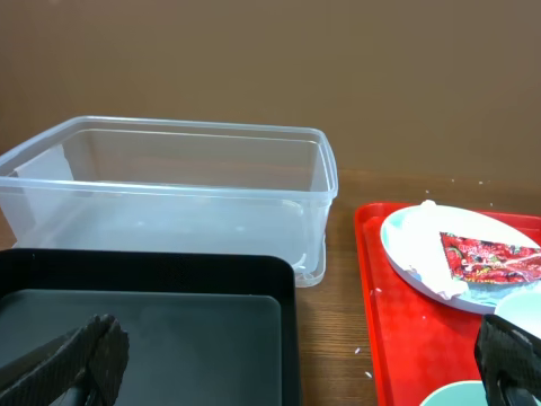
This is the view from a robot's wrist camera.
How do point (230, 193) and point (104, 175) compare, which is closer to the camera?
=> Point (230, 193)
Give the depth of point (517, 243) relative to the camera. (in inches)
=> 15.6 in
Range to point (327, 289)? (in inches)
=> 14.2 in
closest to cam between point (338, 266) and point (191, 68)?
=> Point (338, 266)
